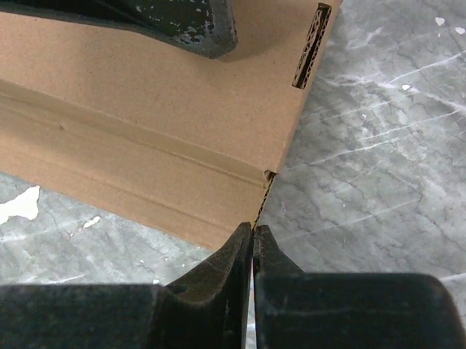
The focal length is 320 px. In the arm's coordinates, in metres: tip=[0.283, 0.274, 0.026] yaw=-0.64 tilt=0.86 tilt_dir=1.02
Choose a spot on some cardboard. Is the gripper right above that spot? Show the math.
Cardboard: at (167, 137)
Going straight down, the gripper lands at: (263, 224)
Error right in the picture ≈ -0.030 m
Error up in the picture ≈ 0.037 m
Picture right, in the arm's axes = (cos(yaw), sin(yaw)) = (cos(-0.64), sin(-0.64)) = (0.802, -0.597)
Picture up, in the arm's axes = (-sin(yaw), cos(yaw)) = (0.597, 0.802)
Move = error right × picture right + error up × picture up = -0.030 × (0.802, -0.597) + 0.037 × (0.597, 0.802) = (-0.002, 0.048) m
Target = tip + move = (0.283, 0.274) + (-0.002, 0.048) = (0.281, 0.322) m
Distance to move = √((-0.002)² + 0.048²) = 0.048 m
Lined up (within 0.02 m)? 0.048 ≥ 0.02, so no
